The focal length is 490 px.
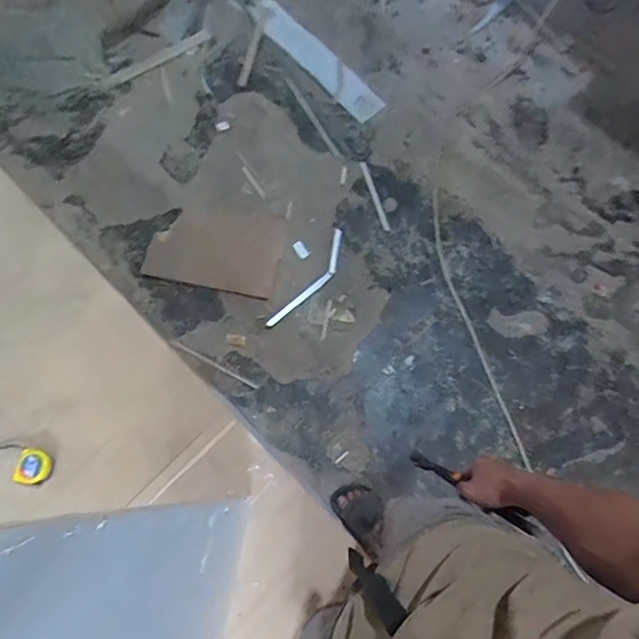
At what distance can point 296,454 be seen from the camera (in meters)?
1.35

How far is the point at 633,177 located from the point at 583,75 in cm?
45.4

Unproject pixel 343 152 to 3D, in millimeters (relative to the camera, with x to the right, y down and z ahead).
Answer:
(81, -571, 1687)

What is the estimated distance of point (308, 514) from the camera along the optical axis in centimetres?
100.3

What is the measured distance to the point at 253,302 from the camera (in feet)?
4.90

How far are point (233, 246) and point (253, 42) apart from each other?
0.79 meters

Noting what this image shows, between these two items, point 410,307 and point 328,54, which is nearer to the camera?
point 410,307

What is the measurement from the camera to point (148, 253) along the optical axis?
1601mm

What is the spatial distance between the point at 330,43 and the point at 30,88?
1172mm

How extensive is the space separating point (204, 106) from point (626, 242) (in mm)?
1463

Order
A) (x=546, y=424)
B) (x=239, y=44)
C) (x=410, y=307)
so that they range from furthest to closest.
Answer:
(x=239, y=44), (x=410, y=307), (x=546, y=424)

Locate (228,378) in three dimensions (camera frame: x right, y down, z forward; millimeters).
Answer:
(-272, 175, 1467)

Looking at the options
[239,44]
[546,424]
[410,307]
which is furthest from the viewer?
[239,44]

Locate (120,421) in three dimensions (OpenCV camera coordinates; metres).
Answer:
(-0.426, 0.219, 1.053)

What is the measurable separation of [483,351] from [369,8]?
4.946 ft

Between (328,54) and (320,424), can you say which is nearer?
(320,424)

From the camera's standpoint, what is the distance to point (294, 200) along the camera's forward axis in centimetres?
159.6

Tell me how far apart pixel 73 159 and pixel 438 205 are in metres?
1.26

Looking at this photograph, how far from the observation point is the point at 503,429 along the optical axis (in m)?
1.37

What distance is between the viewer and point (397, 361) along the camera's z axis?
4.775ft

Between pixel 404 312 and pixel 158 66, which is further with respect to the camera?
pixel 158 66

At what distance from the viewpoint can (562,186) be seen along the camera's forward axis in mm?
1563

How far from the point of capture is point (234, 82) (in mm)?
1769
